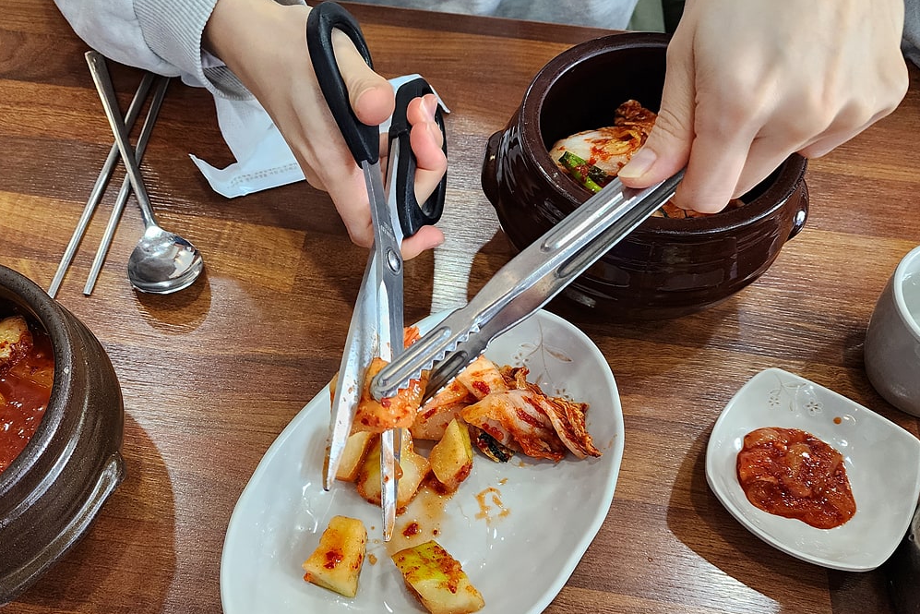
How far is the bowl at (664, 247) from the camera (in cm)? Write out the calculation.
Endpoints: (532, 79), (756, 280)
Real size ~ 16.1 cm
Apparent size = sqrt((756 - 532)**2 + (280 - 79)**2) = 301 px
Focal length ~ 880 px
Depth = focal length * real size / apparent size = 880 * 16.1 / 301 = 47.1 cm
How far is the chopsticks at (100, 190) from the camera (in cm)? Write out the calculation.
Endpoints: (151, 74), (56, 296)
Real size ~ 14.8 cm
Apparent size = sqrt((151 - 56)**2 + (296 - 74)**2) = 241 px
Depth = focal length * real size / apparent size = 880 * 14.8 / 241 = 54.0 cm
